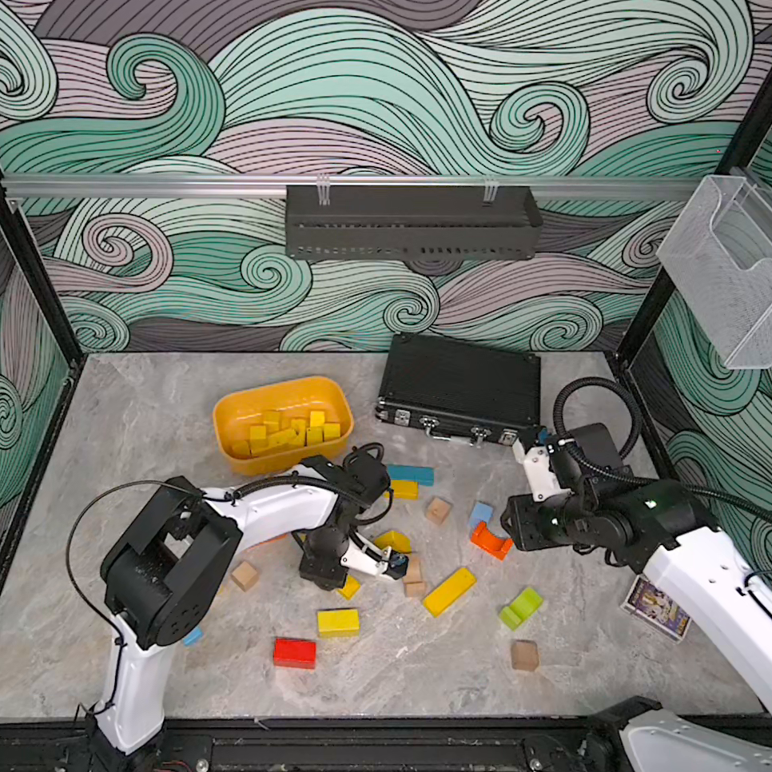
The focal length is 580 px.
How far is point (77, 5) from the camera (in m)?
0.792
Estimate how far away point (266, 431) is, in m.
1.063
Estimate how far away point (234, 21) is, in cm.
80.6
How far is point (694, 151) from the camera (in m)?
0.949
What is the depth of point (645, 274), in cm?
113.1
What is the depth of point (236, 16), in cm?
80.3
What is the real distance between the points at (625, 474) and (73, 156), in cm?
93.7
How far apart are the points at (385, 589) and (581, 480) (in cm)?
40.9
